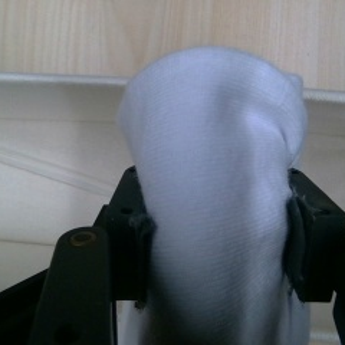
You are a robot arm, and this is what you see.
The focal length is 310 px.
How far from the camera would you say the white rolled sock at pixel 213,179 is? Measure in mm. Roughly 80 millimeters
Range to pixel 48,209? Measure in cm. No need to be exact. Roughly 24 centimeters
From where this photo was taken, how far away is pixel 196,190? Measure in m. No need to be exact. Roughly 0.08 meters
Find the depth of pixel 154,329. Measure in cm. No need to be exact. Roughly 8 centimeters
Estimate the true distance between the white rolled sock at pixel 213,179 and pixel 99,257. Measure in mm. Roughly 34 millimeters
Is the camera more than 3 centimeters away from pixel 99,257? Yes
